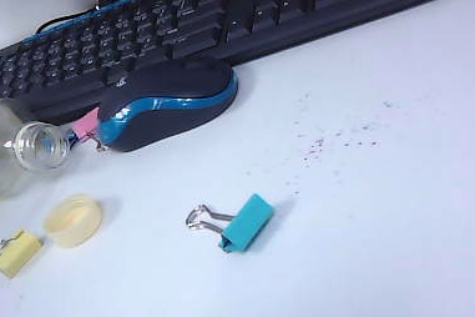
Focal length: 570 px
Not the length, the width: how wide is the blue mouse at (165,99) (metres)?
About 0.048 metres across.
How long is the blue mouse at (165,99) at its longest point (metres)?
Approximately 0.091 metres.
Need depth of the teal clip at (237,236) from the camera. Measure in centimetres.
24.3 centimetres.
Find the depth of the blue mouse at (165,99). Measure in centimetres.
Estimated at 34.2 centimetres.
